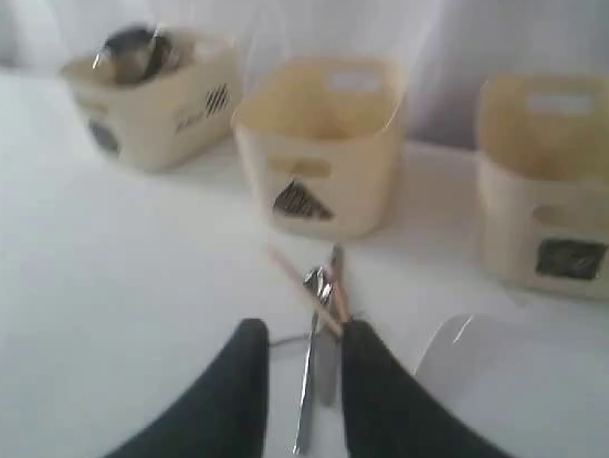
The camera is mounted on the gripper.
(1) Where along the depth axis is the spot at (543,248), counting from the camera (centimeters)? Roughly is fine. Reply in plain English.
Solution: The z-distance from the camera to the spot at (543,248) is 53 centimeters.
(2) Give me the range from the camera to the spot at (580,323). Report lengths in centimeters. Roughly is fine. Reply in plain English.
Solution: Relative to the camera, the spot at (580,323) sits at a depth of 53 centimeters.
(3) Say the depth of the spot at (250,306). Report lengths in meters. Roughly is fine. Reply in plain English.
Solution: The distance between the lens and the spot at (250,306) is 0.57 meters.
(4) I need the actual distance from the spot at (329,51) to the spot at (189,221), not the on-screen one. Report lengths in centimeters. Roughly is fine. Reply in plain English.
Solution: Between the spot at (329,51) and the spot at (189,221), the distance is 38 centimeters.
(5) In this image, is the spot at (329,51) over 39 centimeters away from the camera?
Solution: yep
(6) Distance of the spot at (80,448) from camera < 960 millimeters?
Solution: yep
